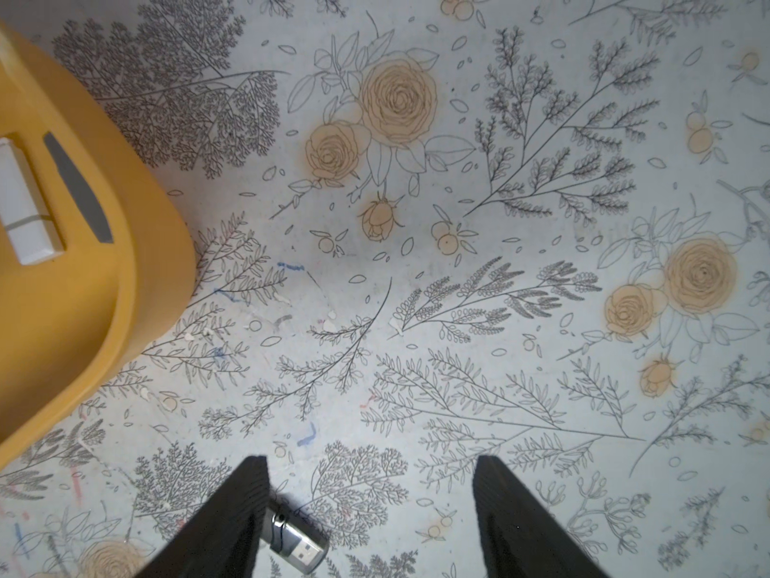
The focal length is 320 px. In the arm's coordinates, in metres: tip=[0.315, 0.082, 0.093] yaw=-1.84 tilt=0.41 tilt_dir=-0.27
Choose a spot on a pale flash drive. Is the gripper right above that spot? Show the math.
Pale flash drive: at (293, 538)
Going straight down, the gripper lands at: (373, 379)
Gap right in the image ~ -0.043 m
Gap up in the image ~ -0.080 m
Image right, in the arm's axes = (cos(yaw), sin(yaw)) = (cos(-1.84), sin(-1.84)) = (-0.266, -0.964)
Image up, in the arm's axes = (-sin(yaw), cos(yaw)) = (0.964, -0.266)
Move = gap right * image right + gap up * image up = -0.043 * (-0.266, -0.964) + (-0.080) * (0.964, -0.266) = (-0.066, 0.063) m
New position = tip + move = (0.315, 0.082) + (-0.066, 0.063) = (0.249, 0.145) m
Length of the move = sqrt((-0.066)**2 + 0.063**2) = 0.091 m
Lined up (within 0.02 m)? 0.091 >= 0.02, so no
